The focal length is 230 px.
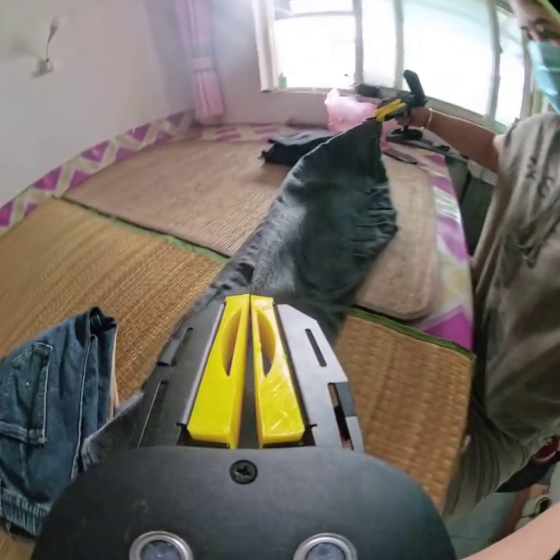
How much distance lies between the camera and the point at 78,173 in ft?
5.45

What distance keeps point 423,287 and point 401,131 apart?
2141 mm

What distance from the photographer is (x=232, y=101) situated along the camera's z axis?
2337 millimetres

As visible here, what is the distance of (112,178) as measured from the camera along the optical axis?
1500 millimetres

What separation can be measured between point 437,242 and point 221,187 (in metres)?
1.01

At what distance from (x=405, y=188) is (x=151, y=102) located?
2856 millimetres

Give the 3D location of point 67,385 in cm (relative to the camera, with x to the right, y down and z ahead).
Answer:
(-41.8, 20.7, 30.3)

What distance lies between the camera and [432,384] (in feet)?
1.33

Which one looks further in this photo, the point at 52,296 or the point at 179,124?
the point at 179,124

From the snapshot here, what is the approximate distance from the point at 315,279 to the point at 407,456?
1.455 feet

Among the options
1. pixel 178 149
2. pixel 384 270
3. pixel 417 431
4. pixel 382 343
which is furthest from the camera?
pixel 178 149

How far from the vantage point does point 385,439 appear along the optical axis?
1.121 feet

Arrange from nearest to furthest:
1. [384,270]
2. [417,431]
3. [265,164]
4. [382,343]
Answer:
[417,431], [382,343], [384,270], [265,164]

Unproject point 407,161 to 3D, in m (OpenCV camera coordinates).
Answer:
(0.960, -0.884, 1.475)

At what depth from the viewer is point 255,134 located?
1.97m

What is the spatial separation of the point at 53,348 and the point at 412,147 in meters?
2.71

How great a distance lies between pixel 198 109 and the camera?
2.37m

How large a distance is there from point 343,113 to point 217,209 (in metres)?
1.49

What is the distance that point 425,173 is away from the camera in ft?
4.38

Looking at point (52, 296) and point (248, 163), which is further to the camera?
point (248, 163)

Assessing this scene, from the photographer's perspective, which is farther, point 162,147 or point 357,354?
point 162,147

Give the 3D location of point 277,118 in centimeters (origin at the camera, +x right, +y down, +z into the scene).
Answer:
(2.4, -185.0, 230.6)

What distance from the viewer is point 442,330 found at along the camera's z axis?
20.53 inches
